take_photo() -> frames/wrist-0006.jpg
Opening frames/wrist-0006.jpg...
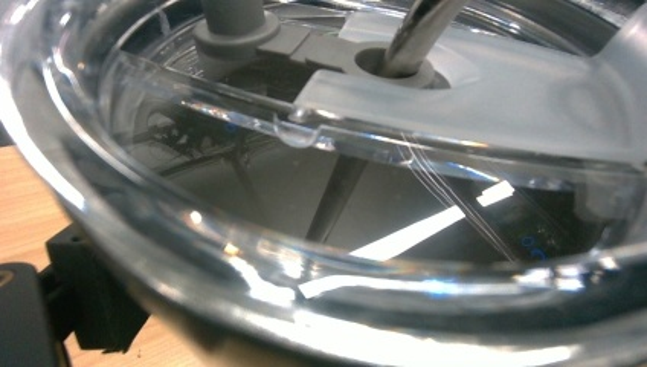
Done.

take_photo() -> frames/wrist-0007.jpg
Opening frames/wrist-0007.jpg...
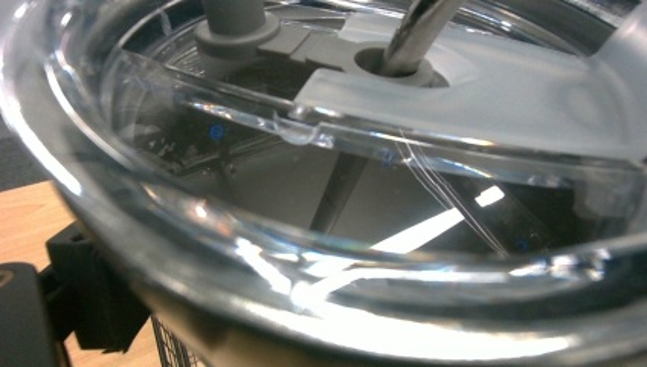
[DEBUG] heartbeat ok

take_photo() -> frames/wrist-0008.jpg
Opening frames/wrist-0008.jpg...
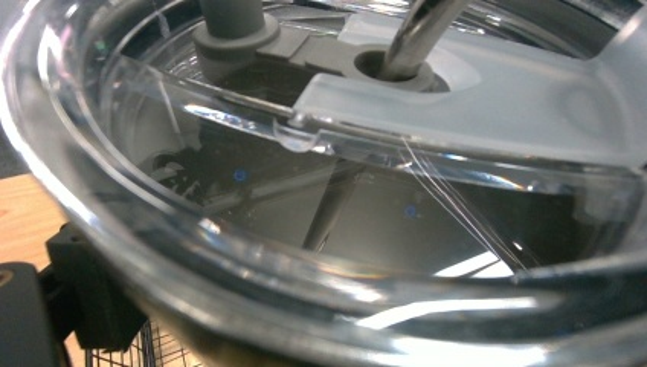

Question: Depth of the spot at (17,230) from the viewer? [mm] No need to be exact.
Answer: 268 mm.

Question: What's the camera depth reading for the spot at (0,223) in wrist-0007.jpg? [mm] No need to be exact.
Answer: 335 mm.

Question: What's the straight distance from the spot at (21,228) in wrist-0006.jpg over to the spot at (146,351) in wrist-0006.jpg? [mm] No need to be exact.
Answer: 179 mm.

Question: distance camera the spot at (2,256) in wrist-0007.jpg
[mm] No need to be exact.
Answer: 311 mm.

